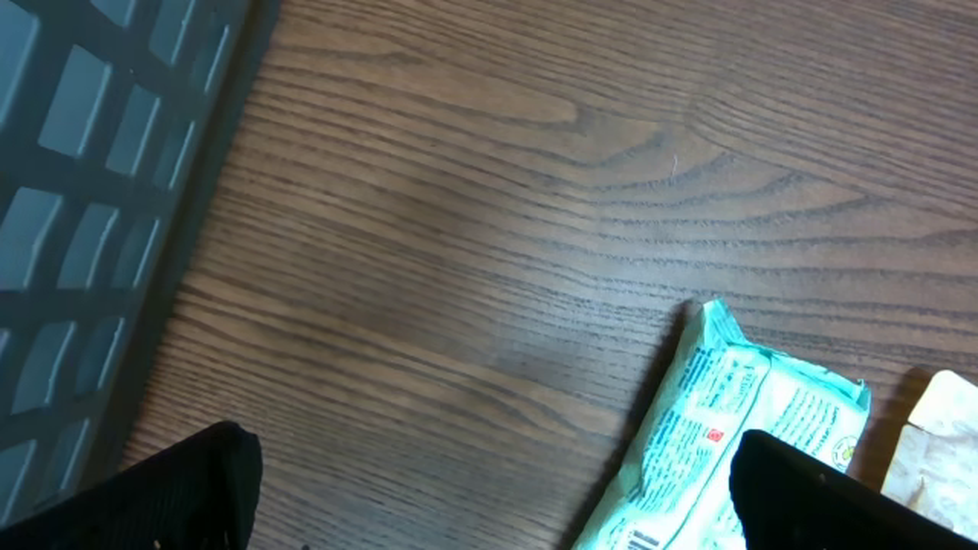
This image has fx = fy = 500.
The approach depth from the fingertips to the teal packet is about 7.4 cm.
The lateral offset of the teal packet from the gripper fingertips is 9.2 cm to the right.
